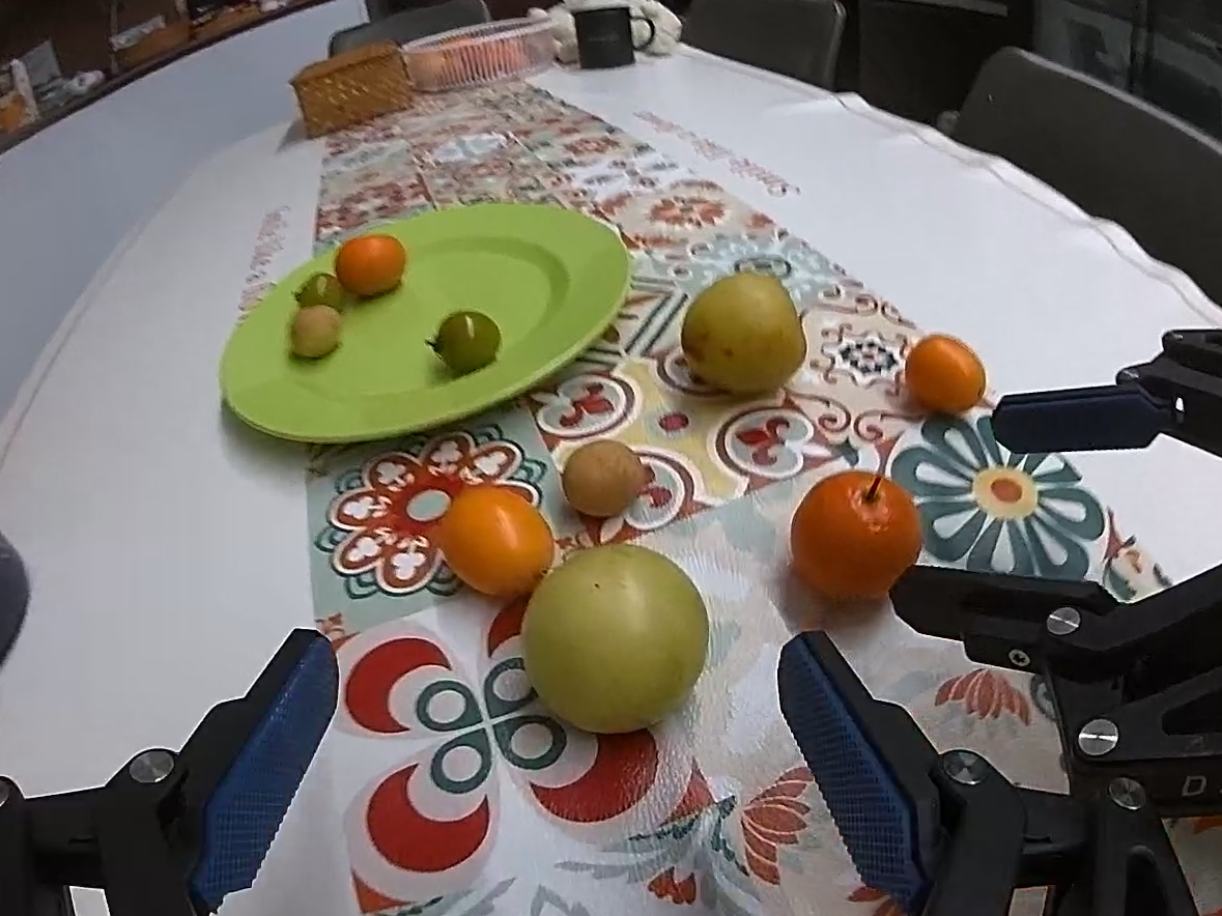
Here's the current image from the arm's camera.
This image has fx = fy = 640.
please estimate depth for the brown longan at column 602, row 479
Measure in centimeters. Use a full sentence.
From the lens, the brown longan at column 602, row 479 is about 20.3 centimeters away.
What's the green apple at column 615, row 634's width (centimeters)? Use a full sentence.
The span of the green apple at column 615, row 634 from edge to edge is 4.6 centimeters.
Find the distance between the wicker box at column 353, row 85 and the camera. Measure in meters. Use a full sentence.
The wicker box at column 353, row 85 sits 0.726 meters from the camera.
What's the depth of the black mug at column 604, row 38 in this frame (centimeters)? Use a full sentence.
The distance between the lens and the black mug at column 604, row 38 is 75.7 centimeters.
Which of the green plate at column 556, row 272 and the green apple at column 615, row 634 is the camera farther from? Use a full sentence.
Checking the green plate at column 556, row 272 against the green apple at column 615, row 634, the farther from the camera turns out to be the green plate.
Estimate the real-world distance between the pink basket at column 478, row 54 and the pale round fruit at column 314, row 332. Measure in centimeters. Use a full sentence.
The 3D distance between the pink basket at column 478, row 54 and the pale round fruit at column 314, row 332 comes to 69.8 centimeters.
